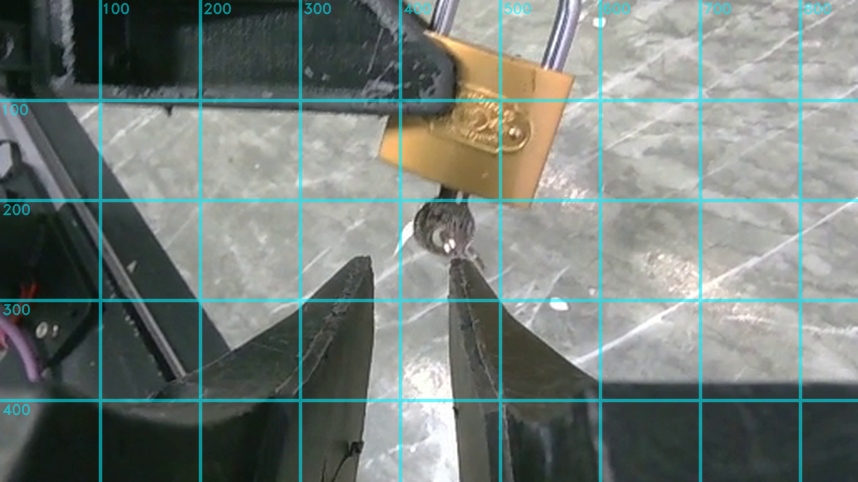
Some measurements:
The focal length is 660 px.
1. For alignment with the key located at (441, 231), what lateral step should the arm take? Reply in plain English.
Probably 0.007 meters to the right.
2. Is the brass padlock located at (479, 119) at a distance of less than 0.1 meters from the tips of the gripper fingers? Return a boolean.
True
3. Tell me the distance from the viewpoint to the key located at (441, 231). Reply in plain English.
0.145 meters or so.
